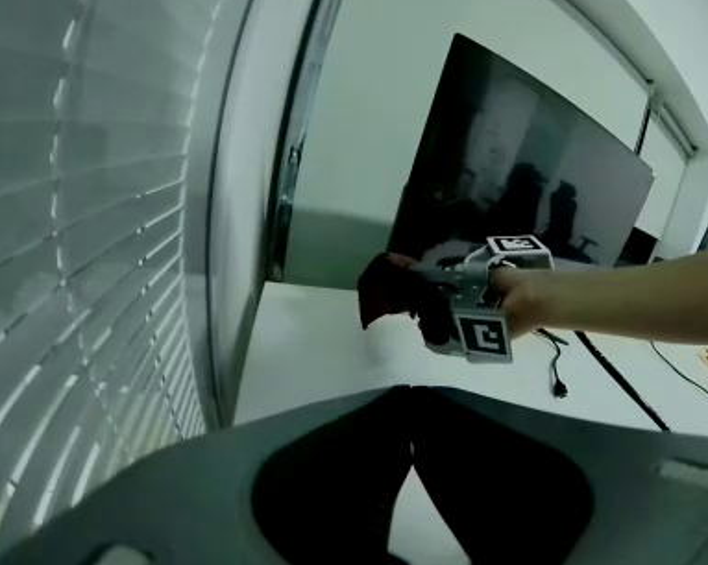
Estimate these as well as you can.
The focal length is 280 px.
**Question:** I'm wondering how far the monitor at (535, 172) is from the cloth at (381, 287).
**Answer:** 0.309 m

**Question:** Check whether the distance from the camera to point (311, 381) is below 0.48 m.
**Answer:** yes

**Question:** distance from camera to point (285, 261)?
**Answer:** 0.724 m

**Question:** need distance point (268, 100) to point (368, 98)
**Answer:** 0.271 m

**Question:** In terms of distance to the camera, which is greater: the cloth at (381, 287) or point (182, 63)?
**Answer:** the cloth at (381, 287)

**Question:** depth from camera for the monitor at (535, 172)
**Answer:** 0.364 m

